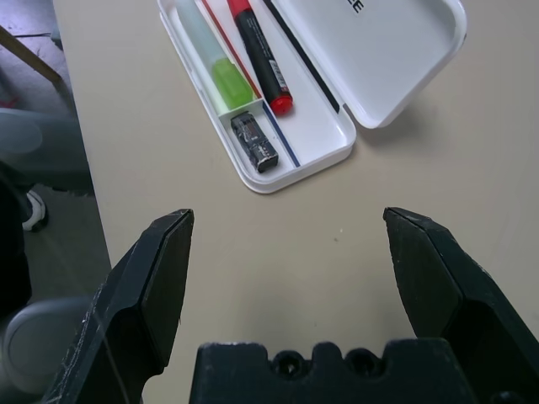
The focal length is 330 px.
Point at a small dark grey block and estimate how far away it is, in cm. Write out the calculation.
Pixel: (254, 142)
Edge pixels: (239, 114), (270, 168)
Size in the image = √((270 − 239)² + (168 − 114)²) = 62 px
True size ≈ 4.6 cm
Depth = focal length × true size ÷ size in the image = 330 × 4.6 ÷ 62 = 24.5 cm
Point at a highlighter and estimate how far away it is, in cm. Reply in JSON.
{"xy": [209, 55], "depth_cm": 26.1}
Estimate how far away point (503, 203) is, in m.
0.228
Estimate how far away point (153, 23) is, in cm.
28.3
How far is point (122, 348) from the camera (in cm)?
7.8
